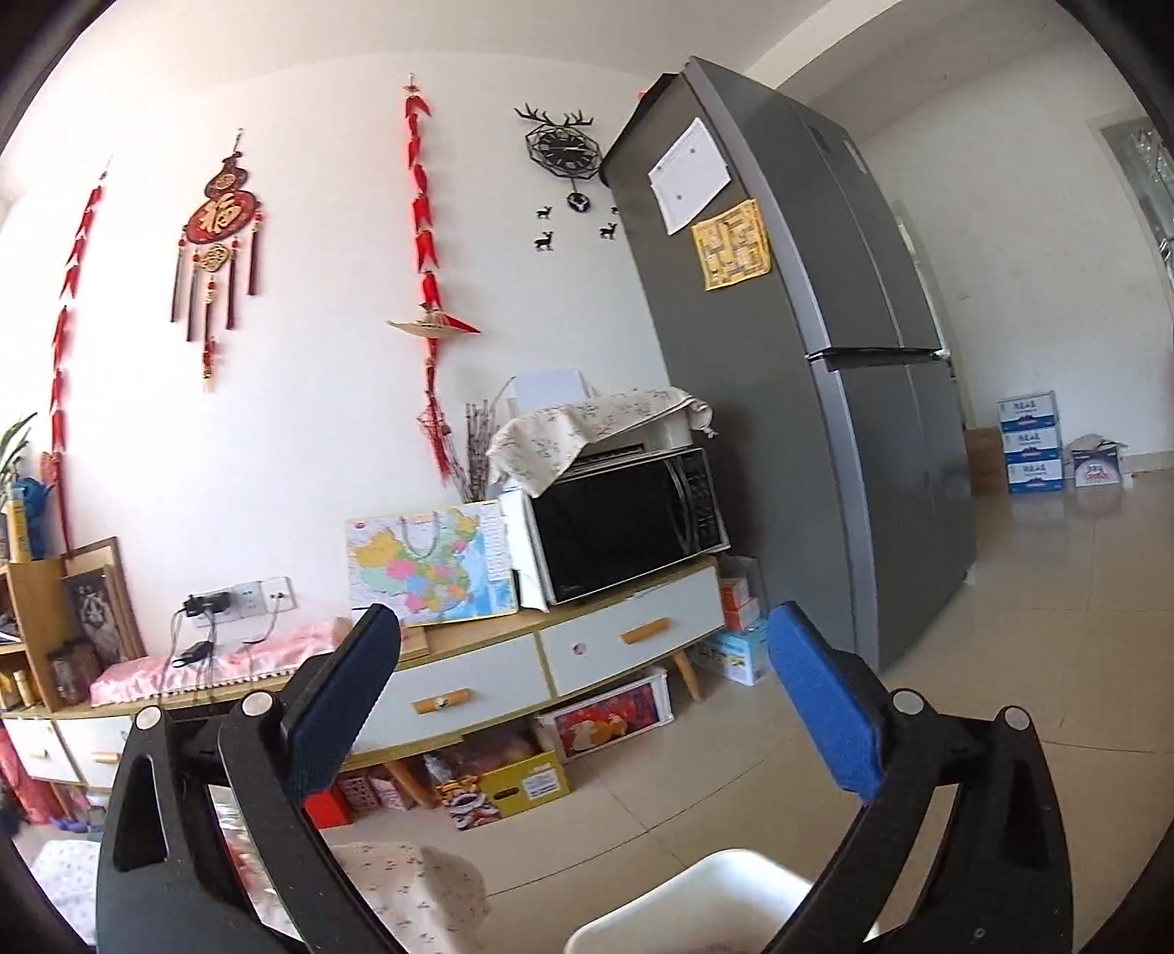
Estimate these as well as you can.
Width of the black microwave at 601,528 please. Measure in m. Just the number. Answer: 0.254
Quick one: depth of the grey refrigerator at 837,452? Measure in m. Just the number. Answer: 0.898
